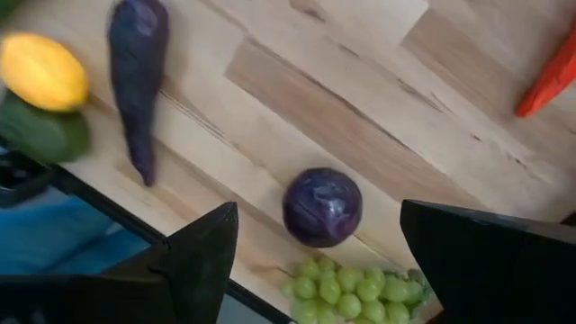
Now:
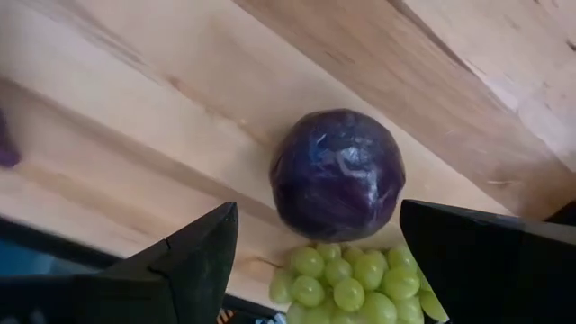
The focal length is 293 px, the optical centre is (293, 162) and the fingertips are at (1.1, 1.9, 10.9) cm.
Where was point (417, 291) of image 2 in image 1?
[377, 295]
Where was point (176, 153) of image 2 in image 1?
[234, 187]
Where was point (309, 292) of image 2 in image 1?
[305, 287]
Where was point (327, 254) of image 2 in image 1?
[324, 267]
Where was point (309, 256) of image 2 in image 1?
[309, 265]
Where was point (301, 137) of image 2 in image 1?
[298, 181]
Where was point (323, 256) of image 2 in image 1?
[320, 267]
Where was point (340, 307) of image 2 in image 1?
[324, 299]
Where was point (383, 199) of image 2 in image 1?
[342, 217]
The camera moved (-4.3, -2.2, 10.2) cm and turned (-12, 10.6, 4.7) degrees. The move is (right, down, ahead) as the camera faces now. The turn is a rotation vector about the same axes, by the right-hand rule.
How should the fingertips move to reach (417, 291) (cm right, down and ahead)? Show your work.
In image 1: (377, 295)
Lens distortion: small
Corrected for the turn = (377, 295) rotated by (12, -10.6, -4.7) degrees = (324, 219)
Shift in x = 324 - 417 = -93 px
Pixels from centre = 324 - 293 = 31 px
Depth = (focal length * move right - pixels from centre * move ahead) / shift = (293 * (-4.3) - 31 * 10.2) / (-93) = (-1259.9 - 316.2) / (-93) = -1576.1 / (-93) = 16.9 cm
Right of the camera = (x - centre x) * depth / focal length = (417 - 293) * 16.9 / 293 = 7.2 cm
Down from the camera = (y - centre y) * depth / focal length = (291 - 162) * 16.9 / 293 = 7.4 cm
From the fingertips = (right, down, depth) - fingertips = (7.2, 7.4, 16.9) - (1.1, 1.9, 10.9) = (6.1, 5.5, 6.0) cm
Between the fingers? no
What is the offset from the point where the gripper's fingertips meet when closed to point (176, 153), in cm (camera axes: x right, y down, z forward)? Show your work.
In image 1: (234, 187)
Lens distortion: small
Corrected for the turn = (234, 187) rotated by (12, -10.6, -4.7) degrees = (174, 132)
Shift in y = 132 - 153 = -21 px
Pixels from centre = 132 - 162 = -30 px
Depth = (focal length * move down - pixels from centre * move ahead) / shift = (293 * (-2.2) - (-30) * 10.2) / (-21) = (-644.6 - (-306)) / (-21) = -338.6 / (-21) = 16.1 cm
Right of the camera = (x - centre x) * depth / focal length = (176 - 293) * 16.1 / 293 = -6.4 cm
Down from the camera = (y - centre y) * depth / focal length = (153 - 162) * 16.1 / 293 = -0.5 cm
From the fingertips = (right, down, depth) - fingertips = (-6.4, -0.5, 16.1) - (1.1, 1.9, 10.9) = (-7.5, -2.4, 5.2) cm
Between the fingers? no
